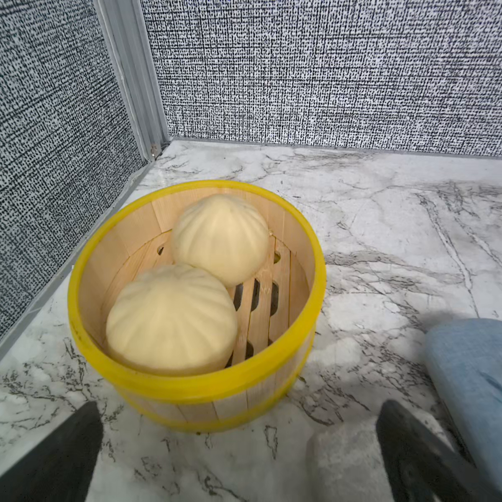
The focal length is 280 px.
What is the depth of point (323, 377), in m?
0.184
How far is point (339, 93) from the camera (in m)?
0.372
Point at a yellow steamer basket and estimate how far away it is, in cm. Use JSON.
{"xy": [195, 387], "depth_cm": 12.7}
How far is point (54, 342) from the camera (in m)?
0.212
